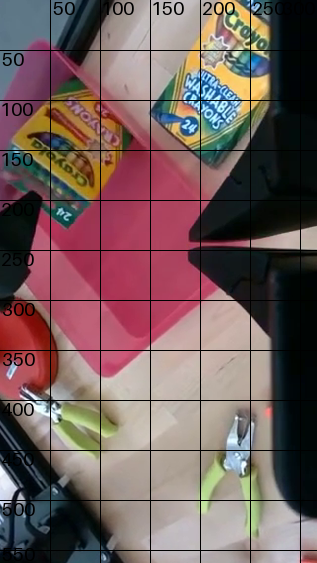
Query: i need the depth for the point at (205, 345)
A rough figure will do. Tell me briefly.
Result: Roughly 0.33 metres.
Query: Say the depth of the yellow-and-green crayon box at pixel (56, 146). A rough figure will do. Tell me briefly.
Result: It's roughly 0.25 metres from the lens.
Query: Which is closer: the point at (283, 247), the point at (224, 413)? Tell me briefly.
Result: The point at (283, 247) is closer.
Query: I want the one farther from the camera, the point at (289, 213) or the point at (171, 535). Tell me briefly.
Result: The point at (171, 535) lies farther out.
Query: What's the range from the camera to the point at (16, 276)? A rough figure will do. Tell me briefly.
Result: 0.17 metres or so.
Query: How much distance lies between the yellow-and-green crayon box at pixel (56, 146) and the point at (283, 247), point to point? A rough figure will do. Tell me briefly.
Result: ~0.21 metres
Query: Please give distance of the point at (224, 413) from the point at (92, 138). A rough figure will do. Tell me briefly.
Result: About 0.30 metres, straight-line.
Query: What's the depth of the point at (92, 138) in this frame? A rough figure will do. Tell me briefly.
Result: 0.27 metres or so.
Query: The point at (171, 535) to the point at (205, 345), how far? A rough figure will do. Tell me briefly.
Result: It comes to 0.27 metres.
